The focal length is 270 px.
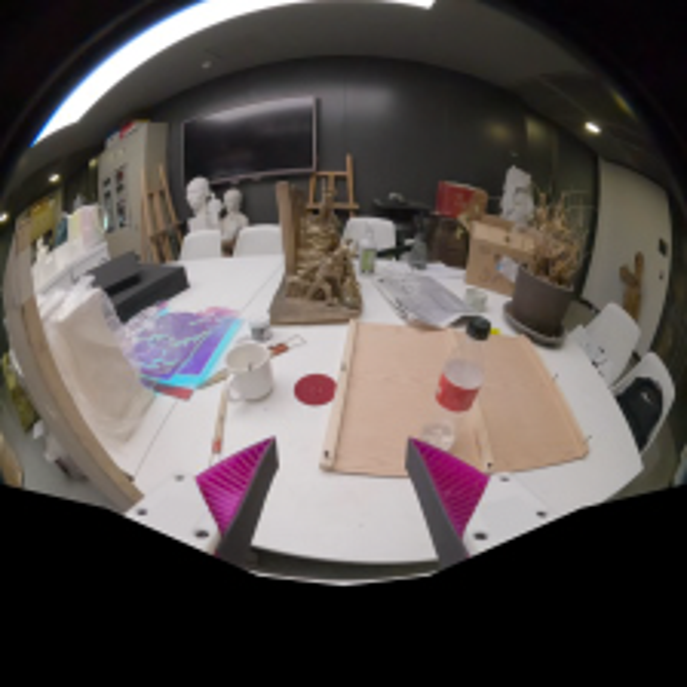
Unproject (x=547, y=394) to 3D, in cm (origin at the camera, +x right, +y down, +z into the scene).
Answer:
(49.8, 12.8, 50.9)

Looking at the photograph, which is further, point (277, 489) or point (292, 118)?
point (292, 118)

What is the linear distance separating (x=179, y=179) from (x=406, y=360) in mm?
3093

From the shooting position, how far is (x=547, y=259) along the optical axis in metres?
0.62

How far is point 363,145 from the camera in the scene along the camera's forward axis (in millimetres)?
2028

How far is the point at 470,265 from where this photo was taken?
1.02 m

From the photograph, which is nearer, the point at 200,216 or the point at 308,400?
the point at 308,400

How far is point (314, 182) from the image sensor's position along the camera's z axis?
2.22m

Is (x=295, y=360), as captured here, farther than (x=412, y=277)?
No

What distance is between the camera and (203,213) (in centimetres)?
212.7

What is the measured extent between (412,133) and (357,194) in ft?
2.91

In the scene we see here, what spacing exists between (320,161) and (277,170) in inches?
16.41

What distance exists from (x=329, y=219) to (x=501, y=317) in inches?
27.60

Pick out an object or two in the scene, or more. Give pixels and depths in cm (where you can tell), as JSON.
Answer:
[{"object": "red label", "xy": [458, 387], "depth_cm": 31.0}, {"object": "box", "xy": [492, 259], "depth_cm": 95.1}, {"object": "colourful sheet", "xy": [185, 345], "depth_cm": 59.1}, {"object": "white table", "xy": [323, 492], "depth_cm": 35.6}, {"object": "tan cardboard sheet", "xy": [430, 400]}, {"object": "wooden model structure", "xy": [317, 262], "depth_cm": 80.1}]

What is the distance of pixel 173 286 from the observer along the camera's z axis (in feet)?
2.94

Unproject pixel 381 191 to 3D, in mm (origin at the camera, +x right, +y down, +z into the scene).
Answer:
(350, -1439, 2263)

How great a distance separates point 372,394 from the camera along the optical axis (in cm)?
52.9

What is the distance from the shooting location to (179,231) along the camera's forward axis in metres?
2.36
